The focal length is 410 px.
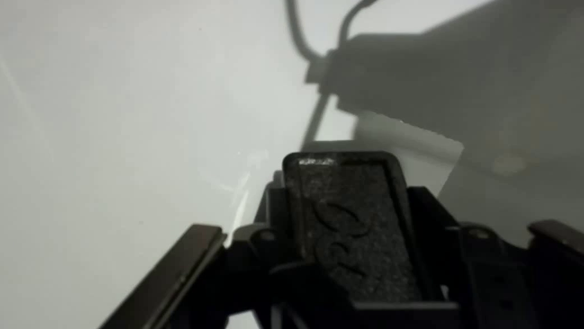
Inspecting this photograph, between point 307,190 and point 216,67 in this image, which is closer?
point 307,190

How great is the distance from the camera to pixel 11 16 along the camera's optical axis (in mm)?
412

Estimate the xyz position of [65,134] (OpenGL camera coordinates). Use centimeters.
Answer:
(-23.8, 3.1, -42.7)

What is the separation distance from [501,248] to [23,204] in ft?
1.54

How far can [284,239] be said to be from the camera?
0.12 m

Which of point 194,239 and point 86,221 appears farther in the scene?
point 86,221

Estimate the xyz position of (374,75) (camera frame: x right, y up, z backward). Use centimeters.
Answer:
(8.3, 9.0, -42.4)

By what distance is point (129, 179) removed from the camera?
42.8 cm

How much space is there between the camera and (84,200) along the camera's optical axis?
0.43m

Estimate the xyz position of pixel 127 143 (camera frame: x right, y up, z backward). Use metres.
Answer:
(-0.171, 0.021, -0.425)

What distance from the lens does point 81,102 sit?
0.43 meters

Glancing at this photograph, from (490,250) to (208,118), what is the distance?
347 mm

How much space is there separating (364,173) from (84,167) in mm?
360

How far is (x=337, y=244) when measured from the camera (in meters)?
0.14

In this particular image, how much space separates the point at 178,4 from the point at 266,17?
93 millimetres

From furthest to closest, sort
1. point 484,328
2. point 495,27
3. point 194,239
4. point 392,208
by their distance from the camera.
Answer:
point 495,27
point 392,208
point 194,239
point 484,328

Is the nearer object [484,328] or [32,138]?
[484,328]

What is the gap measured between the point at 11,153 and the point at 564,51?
1.870 ft

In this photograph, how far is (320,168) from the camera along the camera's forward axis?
0.17 m

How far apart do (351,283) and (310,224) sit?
0.03 meters

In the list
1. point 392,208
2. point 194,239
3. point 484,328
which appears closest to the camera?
point 484,328

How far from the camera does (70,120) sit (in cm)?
42.6

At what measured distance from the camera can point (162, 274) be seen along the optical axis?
0.10 metres
